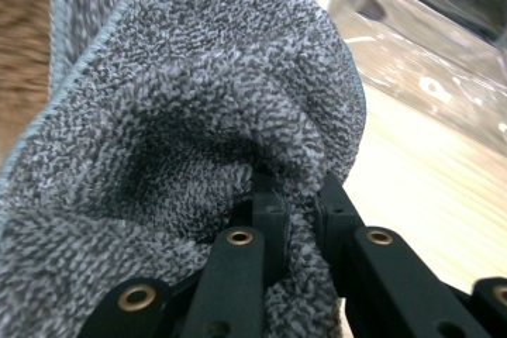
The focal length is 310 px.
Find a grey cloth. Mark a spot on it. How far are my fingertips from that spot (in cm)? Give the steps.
Where the fingertips would meet: at (288, 186), depth ≈ 11.2 cm
Grey cloth: at (207, 88), depth ≈ 8.7 cm
Ahead = object depth - fingertip depth = 8.7 - 11.2 = -2.5 cm
Right of the fingertips ≈ -2.5 cm
Down from the fingertips ≈ -3.0 cm
Straight-line distance = √(ahead² + right² + down²) = √((-2.5)² + (-2.5)² + (-3.0)²) = 4.6 cm
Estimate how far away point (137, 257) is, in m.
0.087
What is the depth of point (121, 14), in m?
0.107
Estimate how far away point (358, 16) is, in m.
0.337
